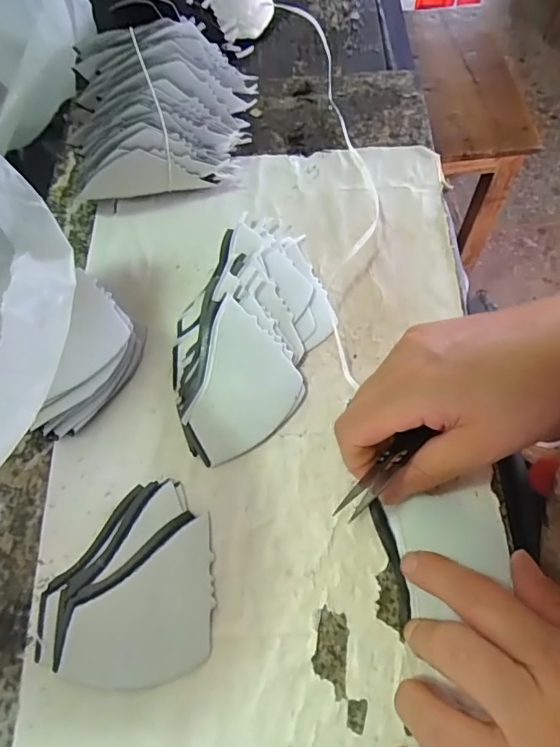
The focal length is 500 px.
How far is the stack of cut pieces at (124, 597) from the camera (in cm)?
25.9
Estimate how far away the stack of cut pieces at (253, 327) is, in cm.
30.7
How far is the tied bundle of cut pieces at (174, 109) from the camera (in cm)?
35.0
